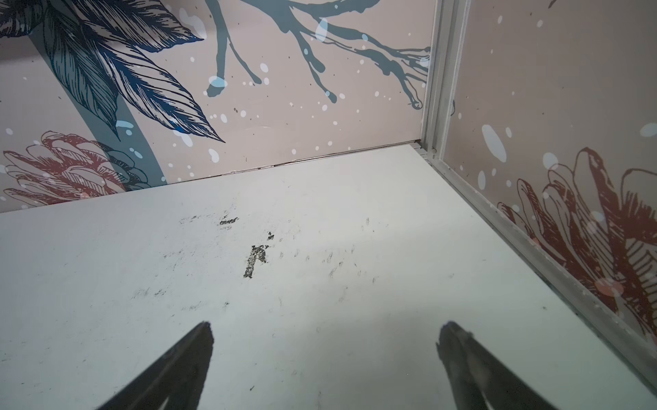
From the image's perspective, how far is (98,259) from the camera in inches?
12.07

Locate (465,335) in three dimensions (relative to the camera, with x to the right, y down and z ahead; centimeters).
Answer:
(5.0, 4.4, 8.3)

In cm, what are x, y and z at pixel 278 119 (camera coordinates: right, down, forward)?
(-9.5, -15.6, 45.6)

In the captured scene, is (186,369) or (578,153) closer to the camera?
(186,369)

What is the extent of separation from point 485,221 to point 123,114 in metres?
0.61

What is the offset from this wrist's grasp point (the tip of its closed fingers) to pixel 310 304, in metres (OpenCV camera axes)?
(-0.016, 0.041, 0.128)

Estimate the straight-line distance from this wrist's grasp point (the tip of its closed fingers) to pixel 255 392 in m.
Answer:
0.13

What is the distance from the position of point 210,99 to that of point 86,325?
1.161 ft

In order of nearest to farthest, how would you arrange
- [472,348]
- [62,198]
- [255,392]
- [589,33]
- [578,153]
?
[472,348] < [255,392] < [589,33] < [578,153] < [62,198]

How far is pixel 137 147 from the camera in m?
0.45

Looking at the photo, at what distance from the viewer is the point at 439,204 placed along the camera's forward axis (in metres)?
0.31

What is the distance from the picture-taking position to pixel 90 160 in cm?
45.1

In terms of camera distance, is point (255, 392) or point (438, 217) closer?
point (255, 392)

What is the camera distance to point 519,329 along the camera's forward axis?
0.611 feet

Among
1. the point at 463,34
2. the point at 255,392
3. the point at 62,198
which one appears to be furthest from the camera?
the point at 62,198

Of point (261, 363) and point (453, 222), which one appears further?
point (453, 222)

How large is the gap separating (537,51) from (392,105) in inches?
9.08

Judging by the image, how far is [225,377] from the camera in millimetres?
184

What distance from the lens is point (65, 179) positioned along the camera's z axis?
0.46m

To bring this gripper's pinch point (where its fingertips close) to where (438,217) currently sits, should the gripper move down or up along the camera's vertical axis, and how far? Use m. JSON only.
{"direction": "up", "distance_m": 0.034}

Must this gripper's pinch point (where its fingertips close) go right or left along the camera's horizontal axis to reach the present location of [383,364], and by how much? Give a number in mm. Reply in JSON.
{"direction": "right", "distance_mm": 44}

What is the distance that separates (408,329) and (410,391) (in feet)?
0.14

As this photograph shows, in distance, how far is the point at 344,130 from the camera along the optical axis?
48.1 centimetres

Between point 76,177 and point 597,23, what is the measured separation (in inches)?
31.36

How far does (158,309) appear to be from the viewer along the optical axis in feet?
0.78

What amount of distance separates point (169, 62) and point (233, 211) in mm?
267

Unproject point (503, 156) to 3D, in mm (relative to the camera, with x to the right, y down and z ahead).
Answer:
(256, -64, 333)
